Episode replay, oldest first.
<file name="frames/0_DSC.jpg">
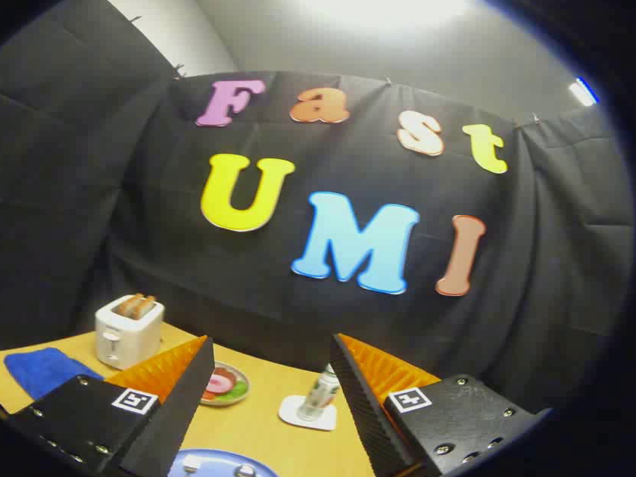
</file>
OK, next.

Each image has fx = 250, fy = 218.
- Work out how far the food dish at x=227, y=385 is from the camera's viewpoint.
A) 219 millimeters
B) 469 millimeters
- B) 469 millimeters
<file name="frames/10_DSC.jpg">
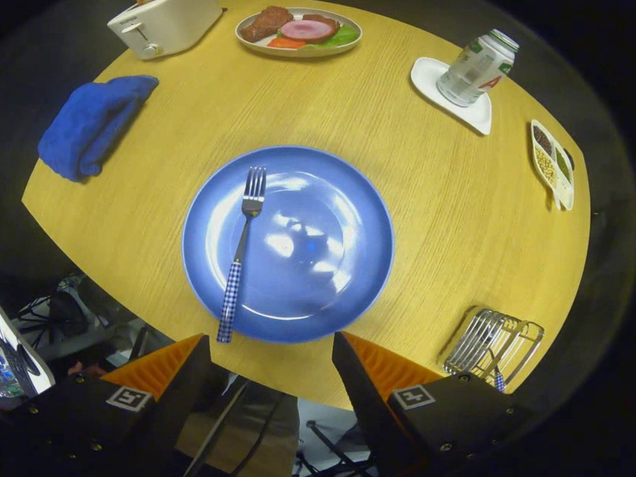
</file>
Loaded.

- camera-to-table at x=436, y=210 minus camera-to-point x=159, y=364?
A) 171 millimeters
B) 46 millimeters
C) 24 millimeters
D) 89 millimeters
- A) 171 millimeters
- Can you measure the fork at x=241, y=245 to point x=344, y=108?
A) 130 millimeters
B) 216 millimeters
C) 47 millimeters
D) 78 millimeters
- B) 216 millimeters
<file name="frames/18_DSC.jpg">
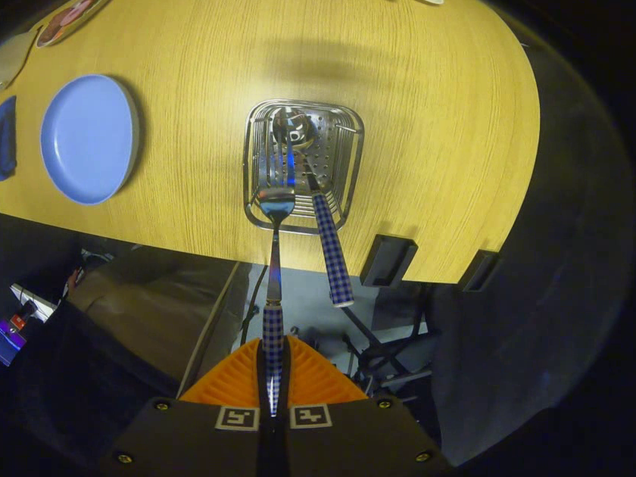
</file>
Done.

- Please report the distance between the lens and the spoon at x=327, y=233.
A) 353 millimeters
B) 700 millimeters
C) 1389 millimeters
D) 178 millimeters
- D) 178 millimeters
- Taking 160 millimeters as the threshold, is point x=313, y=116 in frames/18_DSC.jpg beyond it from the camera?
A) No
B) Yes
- B) Yes
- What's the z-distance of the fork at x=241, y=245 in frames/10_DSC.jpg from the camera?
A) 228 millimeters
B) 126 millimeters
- A) 228 millimeters
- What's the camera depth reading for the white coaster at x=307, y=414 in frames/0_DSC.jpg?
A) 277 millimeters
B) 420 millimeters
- B) 420 millimeters
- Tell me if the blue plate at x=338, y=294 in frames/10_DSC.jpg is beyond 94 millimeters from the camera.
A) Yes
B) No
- A) Yes
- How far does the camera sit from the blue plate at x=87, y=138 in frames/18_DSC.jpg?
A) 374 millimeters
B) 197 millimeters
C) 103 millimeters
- B) 197 millimeters
